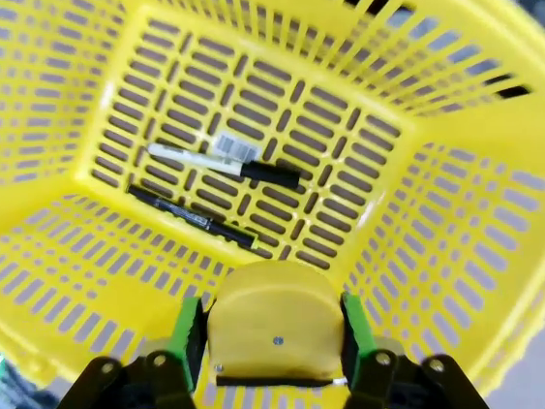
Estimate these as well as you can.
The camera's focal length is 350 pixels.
Along the camera's viewing axis, the tape measure at <276, 329> is 0.121 m out.
The z-distance from the camera to the pen at <192, 219> is 0.310 m.
As the crow flies, the pen at <192, 219> to the tape measure at <276, 329> is 0.205 m.
Straight-line distance, pixel <163, 344> to the marker at <219, 162>: 0.206 m.
Relative to the camera, the marker at <219, 162> is deeper than pixel <119, 323> by 0.093 m.
From the viewpoint of this photo, pixel <185, 338> is 0.108 m away.
Pixel <128, 322> lies at roughly 0.205 m from the camera.
Looking at pixel <163, 344> and pixel <428, 60>, the one further back is pixel <428, 60>.
